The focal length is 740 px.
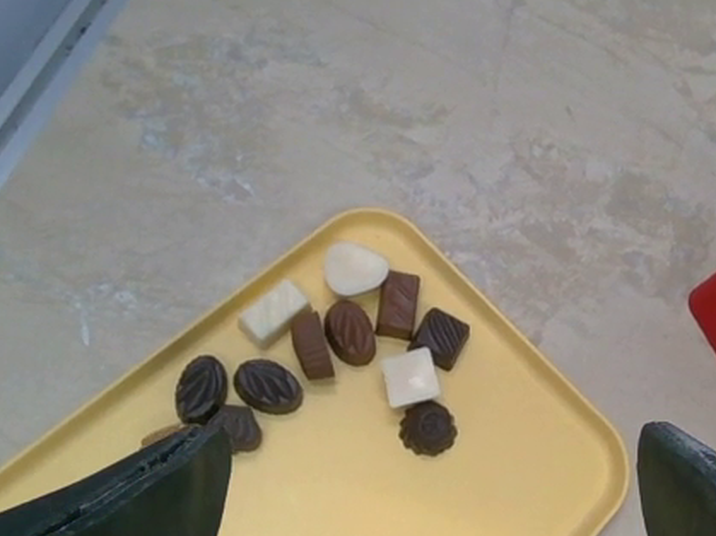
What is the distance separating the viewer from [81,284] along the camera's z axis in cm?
40.6

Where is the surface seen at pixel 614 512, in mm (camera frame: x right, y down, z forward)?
(133, 127, 359)

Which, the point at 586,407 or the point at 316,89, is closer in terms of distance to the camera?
the point at 586,407

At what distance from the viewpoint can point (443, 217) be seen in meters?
0.438

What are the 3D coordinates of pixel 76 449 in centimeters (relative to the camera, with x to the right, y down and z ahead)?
(-13.3, 8.8, 36.9)

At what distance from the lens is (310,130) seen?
45.6 cm

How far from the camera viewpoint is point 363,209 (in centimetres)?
42.5

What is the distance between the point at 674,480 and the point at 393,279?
0.289 meters

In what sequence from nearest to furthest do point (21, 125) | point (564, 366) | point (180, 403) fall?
point (180, 403) → point (564, 366) → point (21, 125)

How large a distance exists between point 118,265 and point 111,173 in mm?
56

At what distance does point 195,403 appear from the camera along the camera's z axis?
36.7 cm

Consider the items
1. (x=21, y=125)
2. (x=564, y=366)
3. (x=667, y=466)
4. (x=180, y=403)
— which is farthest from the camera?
(x=21, y=125)

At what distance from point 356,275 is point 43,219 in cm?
16.9

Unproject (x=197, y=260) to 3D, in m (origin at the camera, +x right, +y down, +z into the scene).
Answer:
(-0.085, -0.003, 0.416)

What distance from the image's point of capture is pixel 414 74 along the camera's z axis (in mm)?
480

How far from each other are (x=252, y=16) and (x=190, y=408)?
0.257 m

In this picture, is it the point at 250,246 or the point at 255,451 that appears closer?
the point at 255,451

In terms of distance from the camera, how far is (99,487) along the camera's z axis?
0.108 m

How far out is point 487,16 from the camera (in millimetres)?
505

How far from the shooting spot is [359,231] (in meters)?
0.427

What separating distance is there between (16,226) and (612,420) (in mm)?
338

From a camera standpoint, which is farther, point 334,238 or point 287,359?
point 334,238

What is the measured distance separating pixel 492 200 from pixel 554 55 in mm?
127
